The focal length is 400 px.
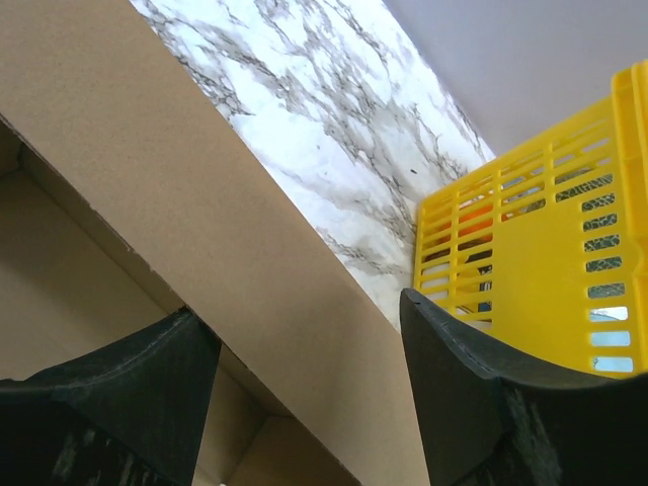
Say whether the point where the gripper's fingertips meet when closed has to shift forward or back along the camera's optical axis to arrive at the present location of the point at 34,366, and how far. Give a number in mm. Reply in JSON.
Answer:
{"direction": "forward", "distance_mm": 89}

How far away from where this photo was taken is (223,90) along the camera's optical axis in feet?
1.145

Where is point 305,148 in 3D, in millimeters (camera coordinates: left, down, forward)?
(21, -95, 390)

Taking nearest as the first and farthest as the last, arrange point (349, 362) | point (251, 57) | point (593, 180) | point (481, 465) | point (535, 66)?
point (481, 465), point (349, 362), point (593, 180), point (251, 57), point (535, 66)

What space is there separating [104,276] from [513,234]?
317 mm

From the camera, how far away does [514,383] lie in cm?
6.1

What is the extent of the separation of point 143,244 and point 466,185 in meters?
0.351

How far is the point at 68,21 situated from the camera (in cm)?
11.4

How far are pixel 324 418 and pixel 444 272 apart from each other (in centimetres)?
27.9

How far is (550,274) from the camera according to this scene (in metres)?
0.294

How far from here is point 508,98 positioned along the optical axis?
1.766 ft

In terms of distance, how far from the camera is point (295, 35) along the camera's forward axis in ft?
1.348

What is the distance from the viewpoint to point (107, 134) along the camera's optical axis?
0.373 ft

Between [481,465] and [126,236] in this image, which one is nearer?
[481,465]

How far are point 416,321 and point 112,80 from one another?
11.6cm

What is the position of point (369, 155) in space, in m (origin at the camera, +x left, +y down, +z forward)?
(-0.047, -0.099, 0.440)

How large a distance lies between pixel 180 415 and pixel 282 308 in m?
0.048

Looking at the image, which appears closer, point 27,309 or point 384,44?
point 27,309

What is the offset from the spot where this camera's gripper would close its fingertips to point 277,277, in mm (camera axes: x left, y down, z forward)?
(11, -8, -10)

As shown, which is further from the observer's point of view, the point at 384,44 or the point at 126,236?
the point at 384,44

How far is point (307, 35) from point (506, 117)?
12.27 inches

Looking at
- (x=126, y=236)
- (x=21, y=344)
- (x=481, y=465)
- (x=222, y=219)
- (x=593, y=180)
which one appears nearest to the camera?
(x=481, y=465)

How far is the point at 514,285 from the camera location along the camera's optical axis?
0.318 metres

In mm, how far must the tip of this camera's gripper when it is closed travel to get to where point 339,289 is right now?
13

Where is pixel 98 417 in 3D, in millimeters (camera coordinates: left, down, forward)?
(39, 29, 67)

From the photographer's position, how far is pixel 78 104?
111 mm

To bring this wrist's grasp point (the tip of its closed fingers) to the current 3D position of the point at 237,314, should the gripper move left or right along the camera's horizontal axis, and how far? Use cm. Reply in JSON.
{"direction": "left", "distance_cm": 2.2}
